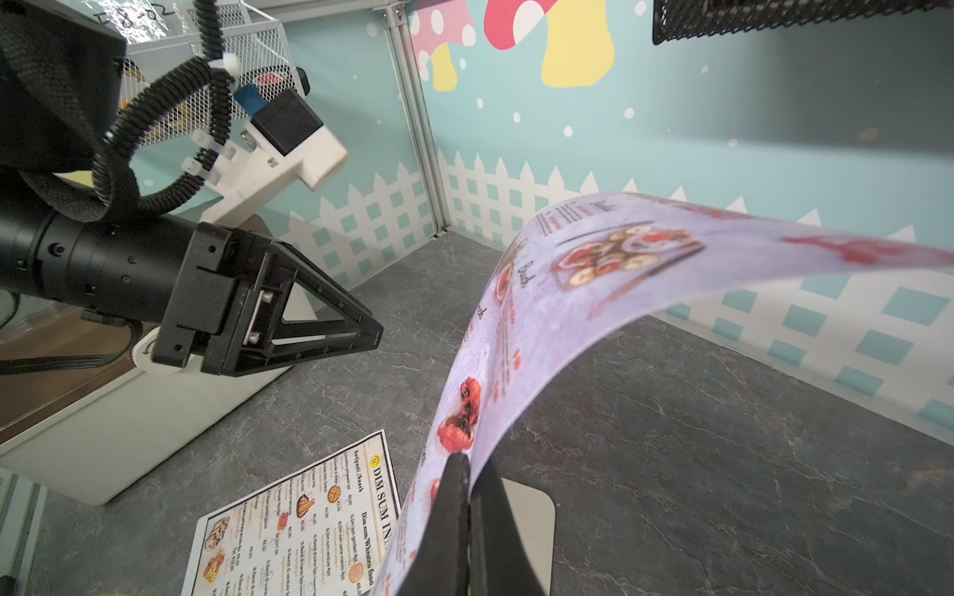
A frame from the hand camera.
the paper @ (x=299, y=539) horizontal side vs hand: left
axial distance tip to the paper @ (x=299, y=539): 13 cm
